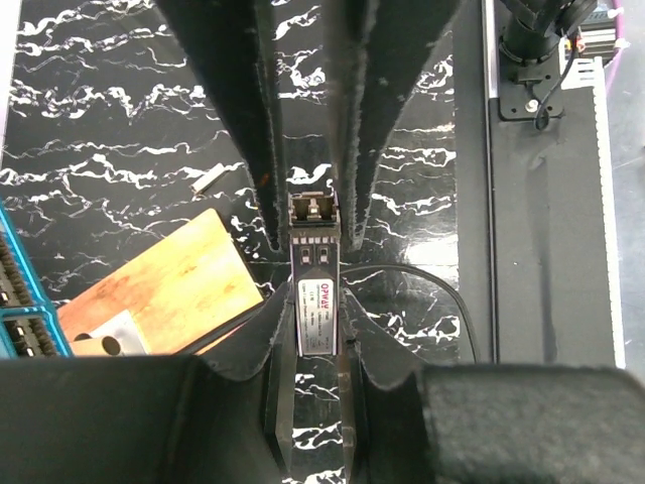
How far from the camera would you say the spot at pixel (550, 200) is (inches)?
18.0 inches
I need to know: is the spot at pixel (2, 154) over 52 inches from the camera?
No
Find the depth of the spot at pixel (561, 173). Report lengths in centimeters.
45.9 centimeters
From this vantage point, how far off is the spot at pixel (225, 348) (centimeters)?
8.6 centimeters
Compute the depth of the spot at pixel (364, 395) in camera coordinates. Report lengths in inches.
2.9 inches
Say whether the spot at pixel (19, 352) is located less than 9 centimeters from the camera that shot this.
No
